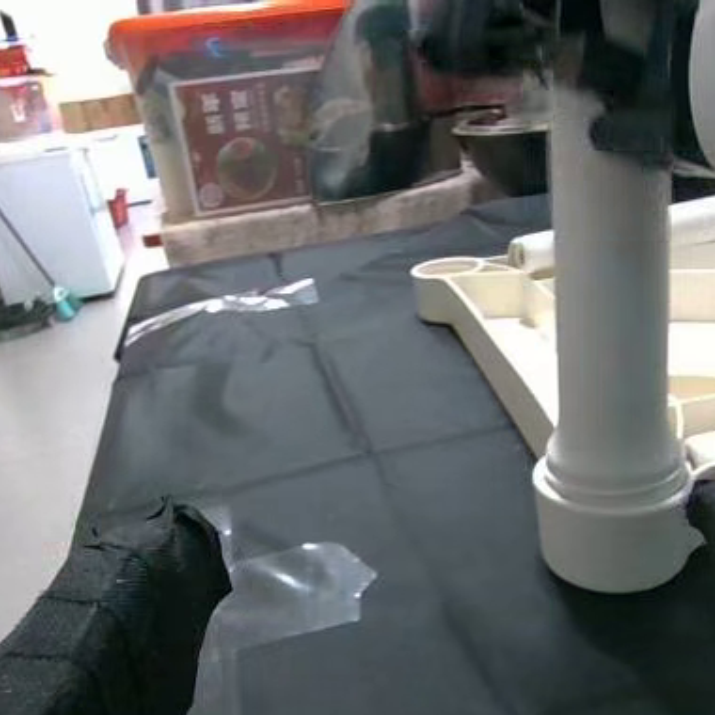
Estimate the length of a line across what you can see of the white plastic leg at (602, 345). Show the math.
Real span ~ 15.9 cm
Edge pixels: (581, 92), (624, 591)
Apparent span = sqrt((624 - 581)**2 + (591 - 92)**2) = 501 px
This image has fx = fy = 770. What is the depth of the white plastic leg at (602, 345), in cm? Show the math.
Distance = focal length * real span / apparent span = 770 * 15.9 / 501 = 24.4 cm
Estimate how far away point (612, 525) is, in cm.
25.4
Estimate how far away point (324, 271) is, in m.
0.750
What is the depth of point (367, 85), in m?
1.181
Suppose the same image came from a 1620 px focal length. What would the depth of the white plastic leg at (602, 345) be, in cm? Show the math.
Distance = focal length * real span / apparent span = 1620 * 15.9 / 501 = 51.4 cm
